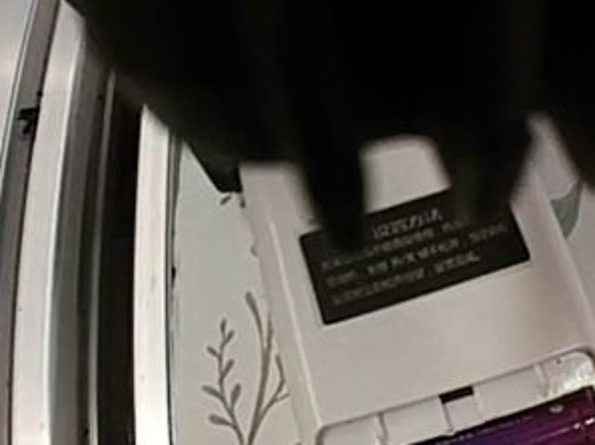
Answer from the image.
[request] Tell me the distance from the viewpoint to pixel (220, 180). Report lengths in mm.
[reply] Roughly 142 mm.
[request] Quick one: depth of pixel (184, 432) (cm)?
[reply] Roughly 12.8 cm.
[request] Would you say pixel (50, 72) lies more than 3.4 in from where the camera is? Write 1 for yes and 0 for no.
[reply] 1
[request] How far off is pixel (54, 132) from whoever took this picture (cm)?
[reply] Roughly 16.0 cm.
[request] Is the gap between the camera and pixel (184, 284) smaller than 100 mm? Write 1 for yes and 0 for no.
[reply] 0
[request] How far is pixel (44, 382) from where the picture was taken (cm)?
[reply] Roughly 13.6 cm.
